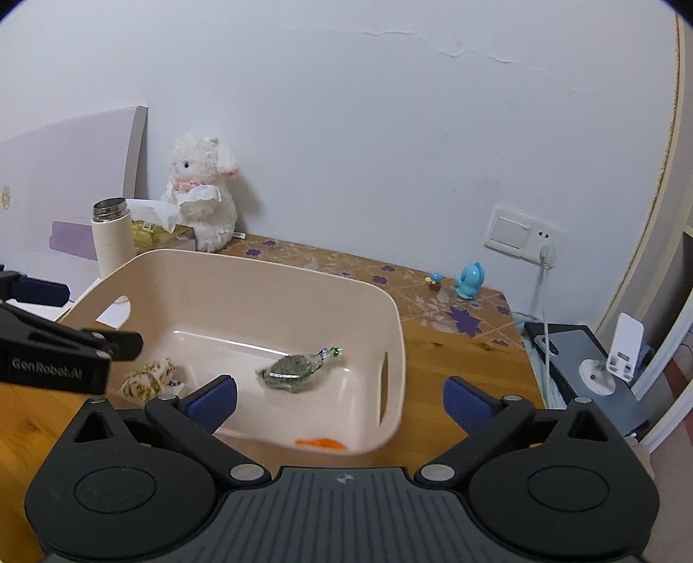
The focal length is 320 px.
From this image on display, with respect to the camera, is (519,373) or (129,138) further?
(129,138)

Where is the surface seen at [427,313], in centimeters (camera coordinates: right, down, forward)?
(14.0, 1.5, 53.3)

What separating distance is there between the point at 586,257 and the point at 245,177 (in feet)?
2.524

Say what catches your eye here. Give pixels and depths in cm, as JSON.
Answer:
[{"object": "phone stand", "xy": [615, 360], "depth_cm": 41.9}, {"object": "beige plastic bin", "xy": [269, 269], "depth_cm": 34.3}, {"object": "floral cloth scrunchie", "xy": [147, 381], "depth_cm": 27.5}, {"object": "blue toy", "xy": [470, 282], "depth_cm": 57.4}, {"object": "white flask", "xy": [113, 243], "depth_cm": 36.9}, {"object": "white plush lamb", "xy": [204, 191], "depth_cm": 53.0}]

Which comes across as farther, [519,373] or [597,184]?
[597,184]

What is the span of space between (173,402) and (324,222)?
599 millimetres

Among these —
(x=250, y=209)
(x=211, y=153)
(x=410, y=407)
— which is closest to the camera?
(x=410, y=407)

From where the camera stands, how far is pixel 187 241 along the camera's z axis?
0.530m

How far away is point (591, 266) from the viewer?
580mm

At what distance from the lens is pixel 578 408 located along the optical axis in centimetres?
7.5

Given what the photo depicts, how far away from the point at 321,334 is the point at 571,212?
570 millimetres

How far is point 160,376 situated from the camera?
29.3 centimetres

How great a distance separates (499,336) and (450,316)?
9.4 cm

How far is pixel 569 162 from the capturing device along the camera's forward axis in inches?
18.91

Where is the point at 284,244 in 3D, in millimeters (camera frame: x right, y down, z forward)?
(-128, -126, 669)

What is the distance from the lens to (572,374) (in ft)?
1.640

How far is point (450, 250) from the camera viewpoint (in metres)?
0.634

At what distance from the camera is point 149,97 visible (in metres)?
0.534
